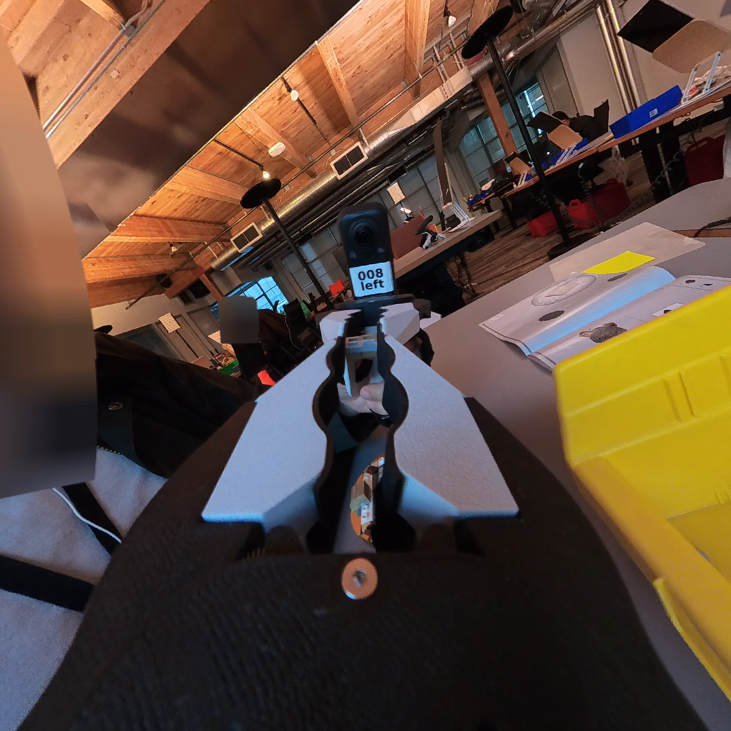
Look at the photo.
Tell me how far into the scene the surface at 727,155 sits, measured from the camera. Answer in m. Reply in plain English.
Answer:
The depth is 1.83 metres.
Quick one: how much further out is the surface at 338,493 than the surface at 705,369 (m)? Reply in plain English.
Answer:
Around 0.19 metres deeper.
Does the surface at 149,495 lie beyond 0.12 metres of the camera? Reply YES or NO.
Answer:
YES
